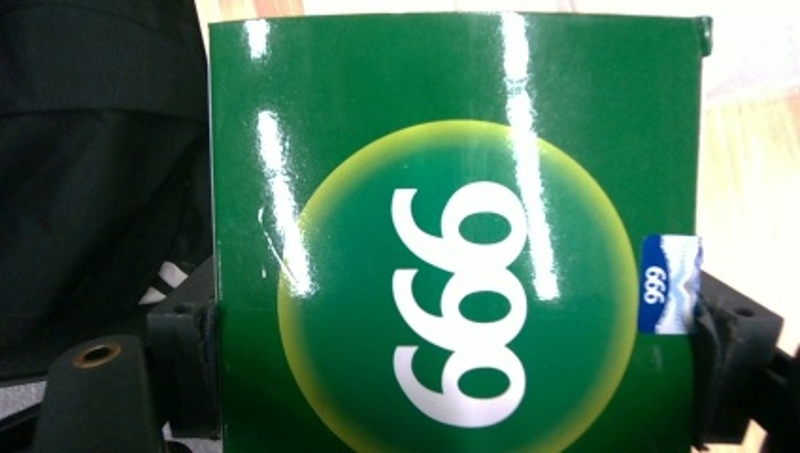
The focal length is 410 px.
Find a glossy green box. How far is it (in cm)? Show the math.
Pixel: (457, 150)
Edge pixels: (216, 232), (693, 232)
Span in pixels = 693 - 216 = 477 px
Actual span ≈ 7.6 cm
Depth = focal length * actual span / span in pixels = 410 * 7.6 / 477 = 6.5 cm
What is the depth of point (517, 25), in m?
0.060
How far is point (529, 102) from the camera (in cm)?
6.2
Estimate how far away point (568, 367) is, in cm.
6.6
